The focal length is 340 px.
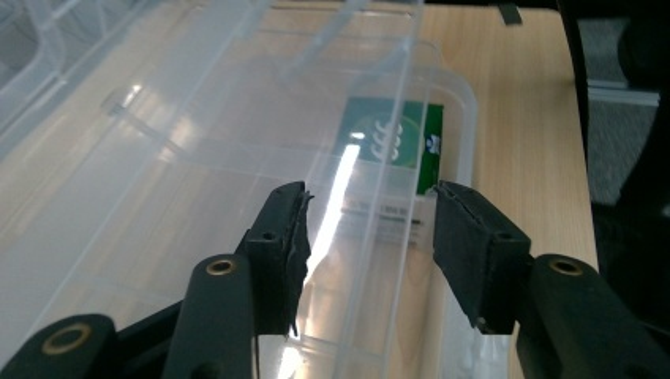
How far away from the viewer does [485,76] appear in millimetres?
377

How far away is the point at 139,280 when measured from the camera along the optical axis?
0.296m

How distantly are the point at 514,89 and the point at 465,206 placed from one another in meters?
0.327

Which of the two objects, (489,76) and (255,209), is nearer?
(255,209)

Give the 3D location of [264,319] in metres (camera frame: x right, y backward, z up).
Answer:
(-0.016, -0.078, -0.030)

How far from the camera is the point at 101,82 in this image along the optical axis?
0.455 metres

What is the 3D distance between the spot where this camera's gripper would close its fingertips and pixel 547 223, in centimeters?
23.4

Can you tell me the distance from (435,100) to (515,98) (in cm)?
14.4

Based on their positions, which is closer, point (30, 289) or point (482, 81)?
point (30, 289)

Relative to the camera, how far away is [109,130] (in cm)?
40.4

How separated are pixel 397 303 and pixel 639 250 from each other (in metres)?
0.300

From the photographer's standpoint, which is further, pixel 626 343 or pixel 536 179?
pixel 536 179

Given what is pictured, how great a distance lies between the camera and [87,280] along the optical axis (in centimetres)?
30.1

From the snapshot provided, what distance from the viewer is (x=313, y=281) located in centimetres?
27.7

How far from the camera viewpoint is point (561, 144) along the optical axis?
12.47 inches

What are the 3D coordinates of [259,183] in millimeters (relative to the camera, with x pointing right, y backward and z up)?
(-74, -335, 5)

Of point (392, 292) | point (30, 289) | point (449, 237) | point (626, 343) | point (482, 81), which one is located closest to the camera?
point (626, 343)

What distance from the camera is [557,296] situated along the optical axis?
66 millimetres

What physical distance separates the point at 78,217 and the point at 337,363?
293 mm

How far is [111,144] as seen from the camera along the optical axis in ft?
1.282

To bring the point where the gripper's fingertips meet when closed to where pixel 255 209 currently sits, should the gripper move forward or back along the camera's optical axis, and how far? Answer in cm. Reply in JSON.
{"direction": "forward", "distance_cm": 20.6}

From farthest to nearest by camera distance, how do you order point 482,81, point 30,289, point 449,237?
1. point 482,81
2. point 30,289
3. point 449,237

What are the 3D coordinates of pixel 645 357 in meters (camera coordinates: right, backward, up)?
(0.048, -0.053, -0.026)

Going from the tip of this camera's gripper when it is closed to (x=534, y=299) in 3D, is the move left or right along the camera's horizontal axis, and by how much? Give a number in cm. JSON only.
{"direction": "right", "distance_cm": 3.3}

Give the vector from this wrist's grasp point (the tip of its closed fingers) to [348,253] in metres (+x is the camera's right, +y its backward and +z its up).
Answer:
(0.001, -0.172, -0.046)

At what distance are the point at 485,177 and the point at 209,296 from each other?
0.969 ft

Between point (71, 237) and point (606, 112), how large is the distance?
1459 millimetres
